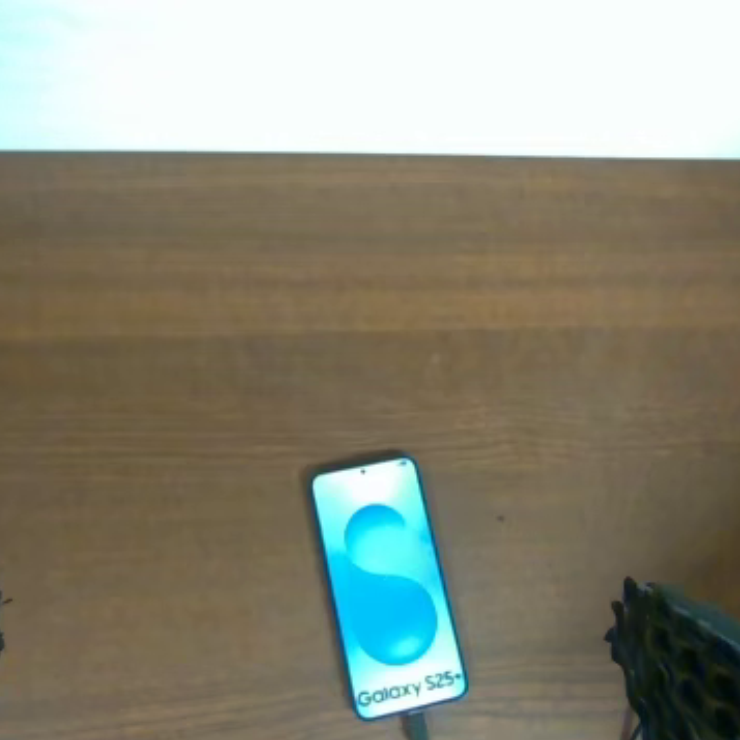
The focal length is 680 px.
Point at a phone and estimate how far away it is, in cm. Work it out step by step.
Location: (372, 517)
Opposite edges: (332, 597), (440, 574)
Apparent size = √((440 - 332)² + (597 - 574)²) = 110 px
Real size ≈ 7.3 cm
Depth = focal length · real size / apparent size = 680 · 7.3 / 110 = 45.1 cm
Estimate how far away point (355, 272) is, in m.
0.511
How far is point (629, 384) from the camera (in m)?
0.510
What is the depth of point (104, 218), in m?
0.502
